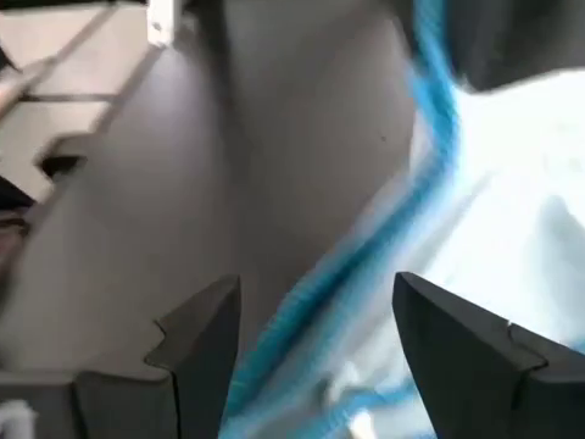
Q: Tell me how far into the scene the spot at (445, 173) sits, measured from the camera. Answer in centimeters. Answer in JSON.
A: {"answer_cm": 21.7}
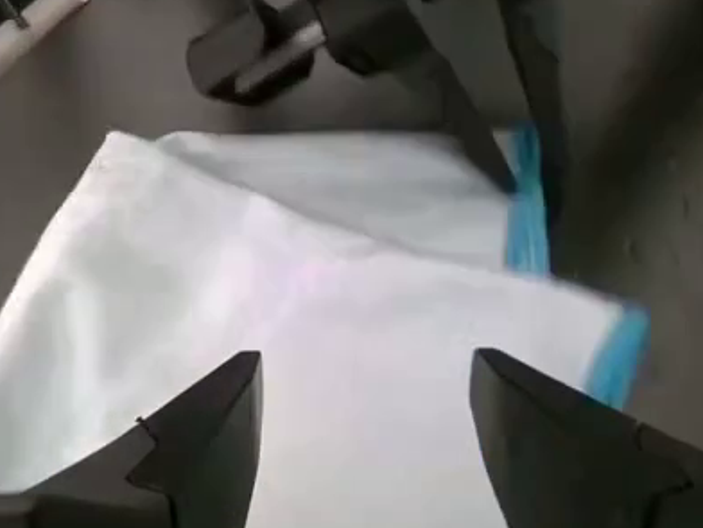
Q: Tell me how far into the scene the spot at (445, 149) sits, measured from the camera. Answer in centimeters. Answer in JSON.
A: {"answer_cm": 22.6}
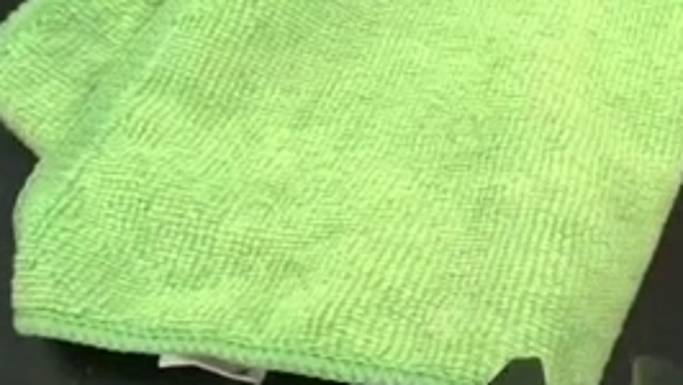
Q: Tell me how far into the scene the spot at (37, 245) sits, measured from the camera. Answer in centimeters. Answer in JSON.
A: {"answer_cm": 16.8}
